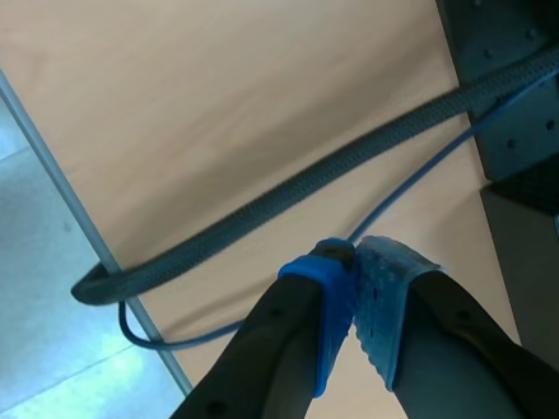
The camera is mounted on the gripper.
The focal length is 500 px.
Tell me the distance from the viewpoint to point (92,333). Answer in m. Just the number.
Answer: 1.051
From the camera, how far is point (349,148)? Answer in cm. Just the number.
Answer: 28.0
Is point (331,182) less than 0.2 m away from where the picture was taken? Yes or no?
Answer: no
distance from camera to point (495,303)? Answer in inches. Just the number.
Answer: 13.9
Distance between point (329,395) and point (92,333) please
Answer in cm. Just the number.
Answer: 83.3
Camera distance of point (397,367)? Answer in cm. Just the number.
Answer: 10.7
